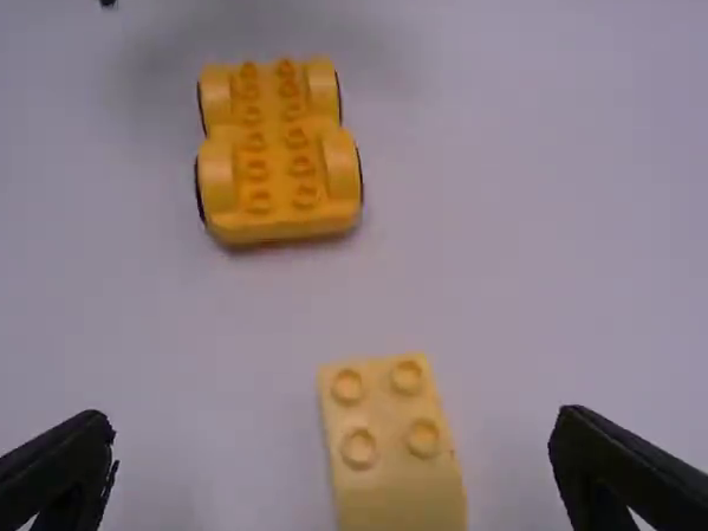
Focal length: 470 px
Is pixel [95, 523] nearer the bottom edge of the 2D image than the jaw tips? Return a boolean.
True.
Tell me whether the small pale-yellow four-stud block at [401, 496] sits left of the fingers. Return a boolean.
False
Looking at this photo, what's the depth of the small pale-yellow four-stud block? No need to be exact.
4 inches or so.
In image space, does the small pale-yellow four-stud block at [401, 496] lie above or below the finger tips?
The small pale-yellow four-stud block at [401, 496] appears below the finger tips in the image.
